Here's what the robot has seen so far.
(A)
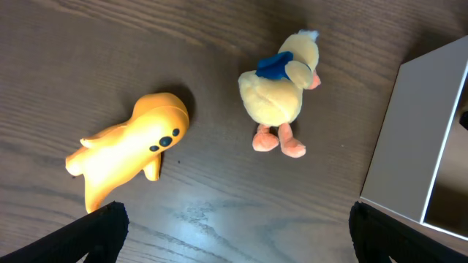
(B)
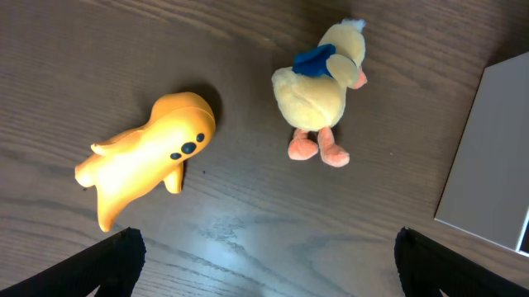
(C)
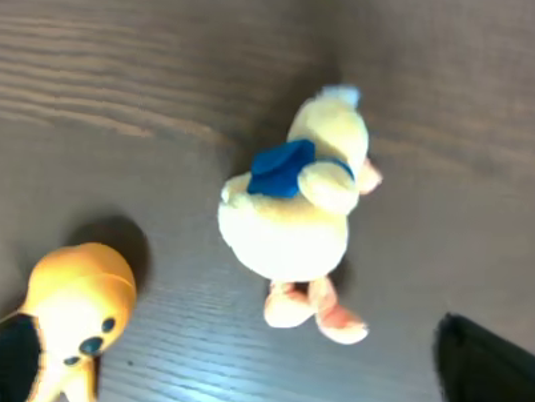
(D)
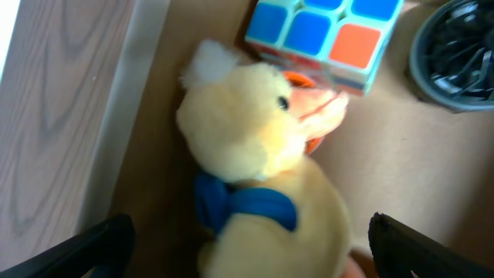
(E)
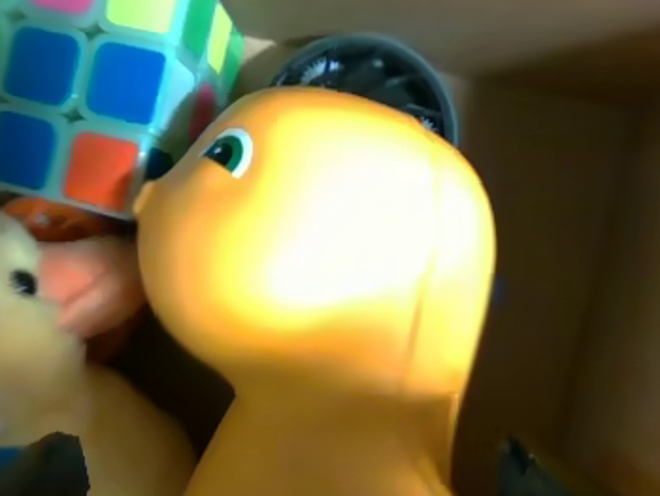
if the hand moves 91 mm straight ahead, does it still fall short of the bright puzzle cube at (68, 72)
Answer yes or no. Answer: No
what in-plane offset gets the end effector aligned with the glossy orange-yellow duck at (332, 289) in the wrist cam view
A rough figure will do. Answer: Right 9 mm, then up 22 mm
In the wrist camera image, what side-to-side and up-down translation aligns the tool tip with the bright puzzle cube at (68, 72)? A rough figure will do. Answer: Left 44 mm, then up 49 mm
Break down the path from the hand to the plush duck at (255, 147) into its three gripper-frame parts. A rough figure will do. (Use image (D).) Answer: Right 3 mm, then up 30 mm, then forward 9 mm
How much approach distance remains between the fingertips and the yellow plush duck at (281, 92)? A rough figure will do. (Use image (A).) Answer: 172 mm
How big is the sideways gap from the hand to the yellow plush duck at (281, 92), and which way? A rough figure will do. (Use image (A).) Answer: Right 49 mm
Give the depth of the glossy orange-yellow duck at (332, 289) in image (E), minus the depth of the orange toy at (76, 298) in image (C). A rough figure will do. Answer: -131 mm
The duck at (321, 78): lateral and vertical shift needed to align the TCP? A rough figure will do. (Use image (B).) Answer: Right 52 mm, then up 21 mm
